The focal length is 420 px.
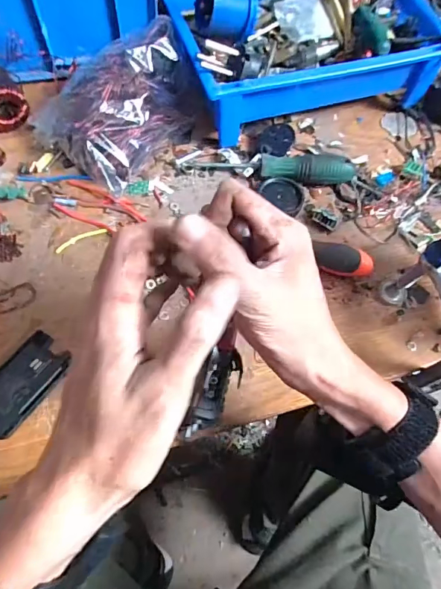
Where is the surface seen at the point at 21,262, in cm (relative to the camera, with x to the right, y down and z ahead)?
(-21.0, -3.4, 44.5)

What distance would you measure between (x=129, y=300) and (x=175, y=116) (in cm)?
38.8

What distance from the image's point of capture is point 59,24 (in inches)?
20.17

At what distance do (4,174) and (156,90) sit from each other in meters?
0.202

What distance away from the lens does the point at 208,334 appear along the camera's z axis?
0.187 m

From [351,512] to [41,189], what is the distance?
1.686ft

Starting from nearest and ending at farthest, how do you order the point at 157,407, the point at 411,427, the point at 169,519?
the point at 157,407
the point at 411,427
the point at 169,519

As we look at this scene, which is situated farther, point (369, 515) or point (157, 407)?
point (369, 515)

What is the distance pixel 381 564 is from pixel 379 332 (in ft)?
0.833

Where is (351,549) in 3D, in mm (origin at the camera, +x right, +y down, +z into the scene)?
(147, 285, 468)

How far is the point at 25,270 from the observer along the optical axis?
1.457ft

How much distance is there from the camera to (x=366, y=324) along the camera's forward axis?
1.449 feet

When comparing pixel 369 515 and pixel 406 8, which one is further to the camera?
pixel 406 8

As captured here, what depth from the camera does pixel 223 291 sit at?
0.190 metres

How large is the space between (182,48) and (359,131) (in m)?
0.250

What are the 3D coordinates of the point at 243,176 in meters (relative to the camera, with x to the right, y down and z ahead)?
(0.027, -0.140, 0.499)

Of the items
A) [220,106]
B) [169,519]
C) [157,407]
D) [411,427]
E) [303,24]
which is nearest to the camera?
[157,407]

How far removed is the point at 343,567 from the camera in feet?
1.526

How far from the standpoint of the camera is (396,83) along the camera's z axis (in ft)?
1.729

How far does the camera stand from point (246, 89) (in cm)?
46.2

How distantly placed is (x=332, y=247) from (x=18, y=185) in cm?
35.8

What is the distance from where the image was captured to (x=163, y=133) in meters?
0.514

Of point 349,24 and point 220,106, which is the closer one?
point 220,106
